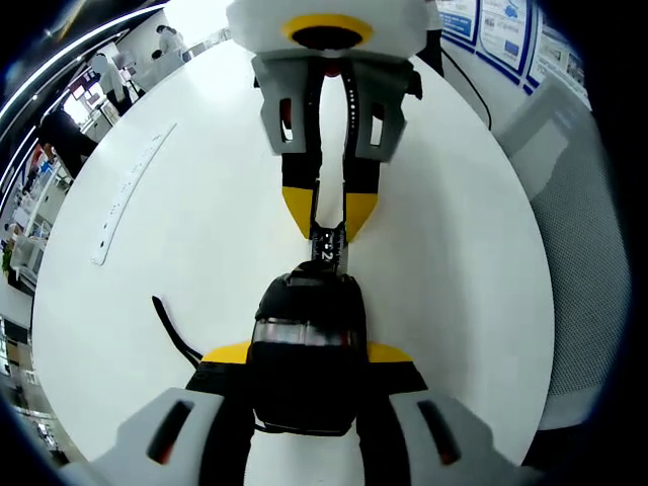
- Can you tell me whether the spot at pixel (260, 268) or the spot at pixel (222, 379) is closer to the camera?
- the spot at pixel (222, 379)
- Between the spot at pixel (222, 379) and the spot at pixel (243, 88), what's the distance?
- about 46.8 cm
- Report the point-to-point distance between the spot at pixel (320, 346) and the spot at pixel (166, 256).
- about 19.0 cm
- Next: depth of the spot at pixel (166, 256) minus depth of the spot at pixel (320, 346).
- about 11.2 cm
